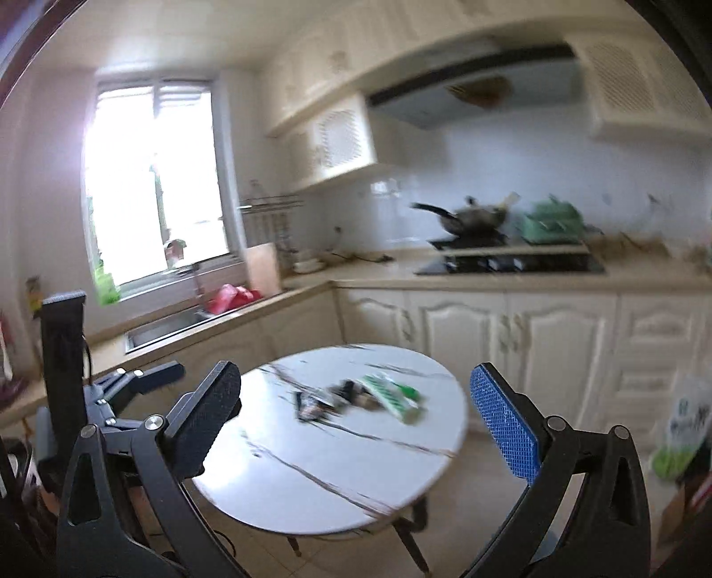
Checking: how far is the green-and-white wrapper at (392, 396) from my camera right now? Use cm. 46.5 cm or so.
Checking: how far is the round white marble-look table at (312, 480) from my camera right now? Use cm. 32.3 cm or so.
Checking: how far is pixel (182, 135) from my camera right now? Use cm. 129.8 cm or so.
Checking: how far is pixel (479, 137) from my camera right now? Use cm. 116.9 cm or so.
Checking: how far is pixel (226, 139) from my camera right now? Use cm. 141.7 cm or so.
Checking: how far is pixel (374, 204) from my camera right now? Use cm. 170.2 cm or so.
